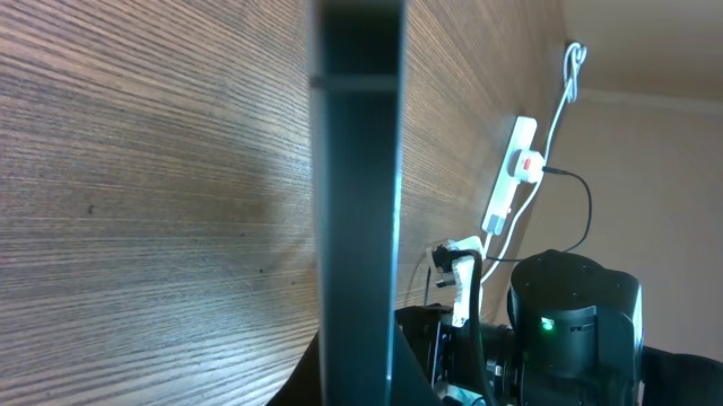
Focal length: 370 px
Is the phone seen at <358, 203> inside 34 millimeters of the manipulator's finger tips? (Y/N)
N

